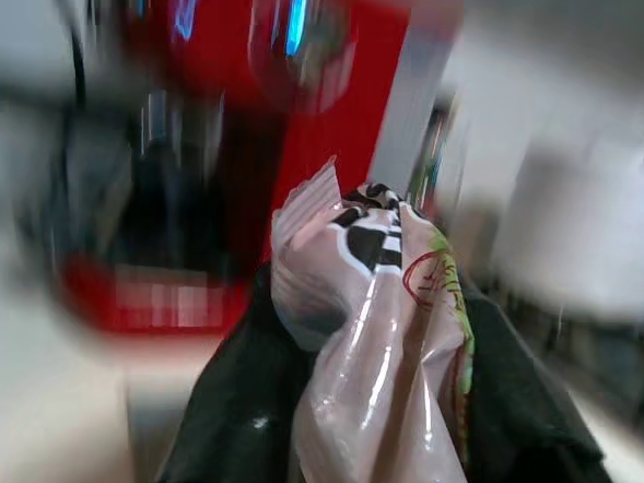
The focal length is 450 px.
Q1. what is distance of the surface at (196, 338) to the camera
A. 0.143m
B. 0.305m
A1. B

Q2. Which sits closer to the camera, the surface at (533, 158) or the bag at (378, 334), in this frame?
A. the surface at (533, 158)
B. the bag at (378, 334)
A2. B

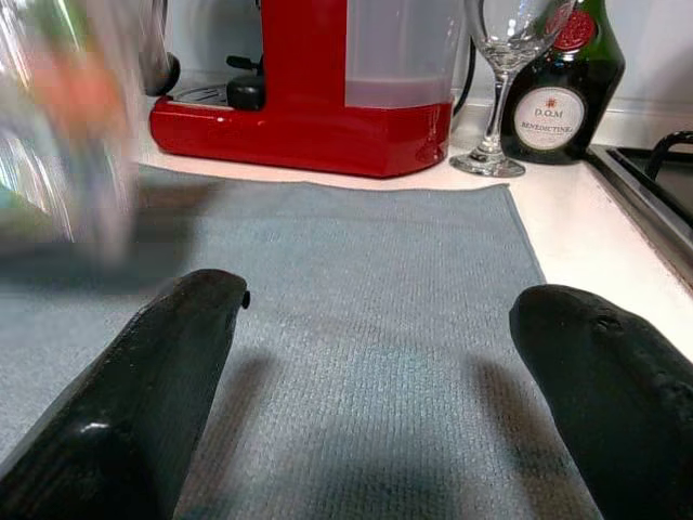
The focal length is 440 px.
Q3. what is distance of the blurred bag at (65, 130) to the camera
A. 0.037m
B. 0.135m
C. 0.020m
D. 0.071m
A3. B

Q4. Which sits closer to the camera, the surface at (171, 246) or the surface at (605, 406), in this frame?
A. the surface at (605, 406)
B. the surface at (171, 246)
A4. A

